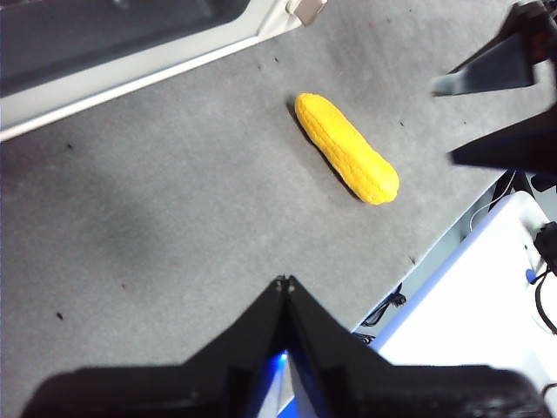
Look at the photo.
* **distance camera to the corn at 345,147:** 37.5 centimetres
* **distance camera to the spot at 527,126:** 20.1 centimetres
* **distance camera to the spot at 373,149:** 43.1 centimetres
